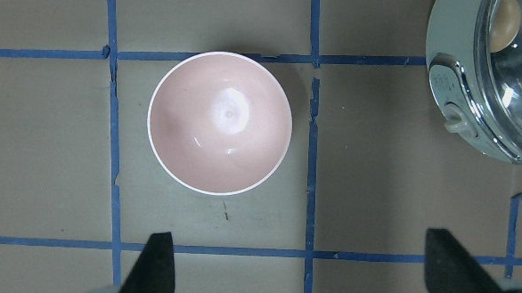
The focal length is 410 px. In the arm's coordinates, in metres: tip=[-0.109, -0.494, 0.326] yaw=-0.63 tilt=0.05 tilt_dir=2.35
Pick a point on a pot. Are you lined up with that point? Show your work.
Pot: at (486, 36)
Going straight down, the gripper lands at: (290, 127)
Gap right in the picture ≈ 0.165 m
Gap up in the picture ≈ 0.087 m
Picture right, in the arm's axes = (cos(yaw), sin(yaw)) = (cos(-0.63), sin(-0.63)) = (0.808, -0.589)
Picture up, in the arm's axes = (-sin(yaw), cos(yaw)) = (0.589, 0.808)
Move = gap right × picture right + gap up × picture up = 0.165 × (0.808, -0.589) + 0.087 × (0.589, 0.808) = (0.185, -0.027) m
Target = tip + move = (-0.109, -0.494) + (0.185, -0.027) = (0.076, -0.521) m
Length of the move = √(0.185² + (-0.027)²) = 0.187 m
Lined up (within 0.02 m)? 0.187 ≥ 0.02, so no
